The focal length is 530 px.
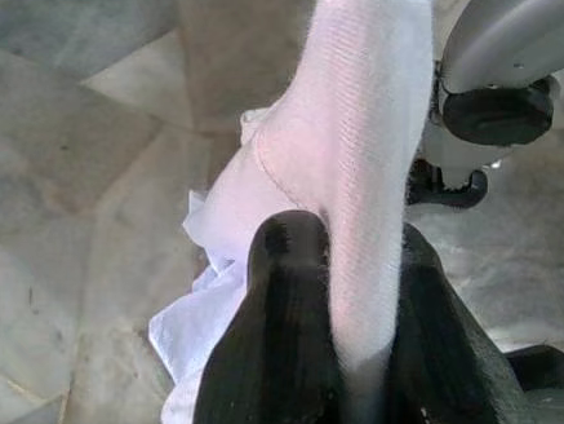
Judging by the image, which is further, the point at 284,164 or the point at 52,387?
the point at 52,387

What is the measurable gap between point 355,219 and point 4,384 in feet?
2.501

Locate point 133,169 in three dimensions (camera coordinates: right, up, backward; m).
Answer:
(-0.214, 0.061, -0.754)

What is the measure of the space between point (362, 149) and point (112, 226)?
2.344 ft

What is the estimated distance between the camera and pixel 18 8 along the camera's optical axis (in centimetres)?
83.4

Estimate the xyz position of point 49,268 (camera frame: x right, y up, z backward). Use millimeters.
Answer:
(-318, -77, -718)

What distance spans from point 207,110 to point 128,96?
0.400 ft

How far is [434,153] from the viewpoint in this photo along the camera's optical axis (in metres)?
0.503

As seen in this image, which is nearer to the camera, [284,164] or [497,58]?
[284,164]

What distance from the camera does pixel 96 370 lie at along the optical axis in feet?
2.263

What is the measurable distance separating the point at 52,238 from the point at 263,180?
2.150 ft

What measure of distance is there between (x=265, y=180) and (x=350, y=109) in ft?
0.296

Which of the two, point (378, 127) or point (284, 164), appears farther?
point (284, 164)

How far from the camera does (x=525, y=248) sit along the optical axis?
0.705 m

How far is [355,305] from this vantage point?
62mm

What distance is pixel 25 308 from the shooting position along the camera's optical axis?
2.321 feet

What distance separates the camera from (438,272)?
7.0 centimetres

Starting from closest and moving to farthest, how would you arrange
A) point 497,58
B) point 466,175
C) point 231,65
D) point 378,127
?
point 378,127 < point 497,58 < point 466,175 < point 231,65

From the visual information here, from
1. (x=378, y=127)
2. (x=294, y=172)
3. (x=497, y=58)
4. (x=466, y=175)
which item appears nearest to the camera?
(x=378, y=127)

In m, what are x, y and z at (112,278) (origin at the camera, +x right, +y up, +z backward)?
(-0.231, -0.091, -0.716)

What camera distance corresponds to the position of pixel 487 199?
28.53 inches

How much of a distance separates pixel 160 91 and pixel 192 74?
0.056 metres

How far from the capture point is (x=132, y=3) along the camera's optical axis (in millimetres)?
841
